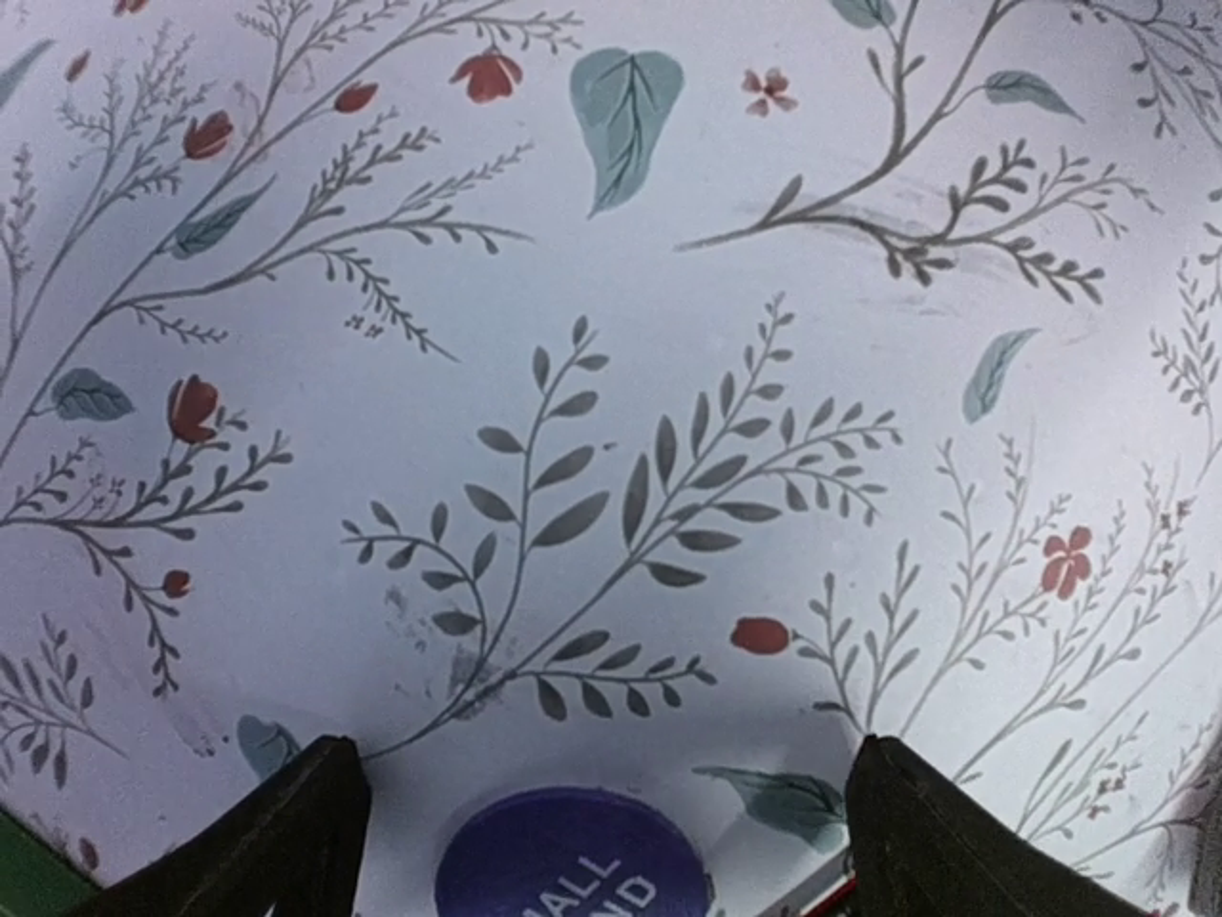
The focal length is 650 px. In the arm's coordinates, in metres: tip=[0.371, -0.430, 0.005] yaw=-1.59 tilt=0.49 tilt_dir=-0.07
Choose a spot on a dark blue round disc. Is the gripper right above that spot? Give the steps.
Dark blue round disc: at (566, 851)
Going straight down, the gripper lands at: (607, 772)
Offset right in the image ≈ -0.007 m
Offset up in the image ≈ -0.014 m
Image right, in the arm's axes = (cos(yaw), sin(yaw)) = (cos(-1.59), sin(-1.59)) = (-0.019, -1.000)
Image up, in the arm's axes = (-sin(yaw), cos(yaw)) = (1.000, -0.019)
Move = offset right × image right + offset up × image up = -0.007 × (-0.019, -1.000) + (-0.014) × (1.000, -0.019) = (-0.014, 0.007) m
Goal = tip + move = (0.371, -0.430) + (-0.014, 0.007) = (0.357, -0.423) m
Distance to move = √((-0.014)² + 0.007²) = 0.016 m
Lined up (within 0.02 m)? 0.016 < 0.02, so yes
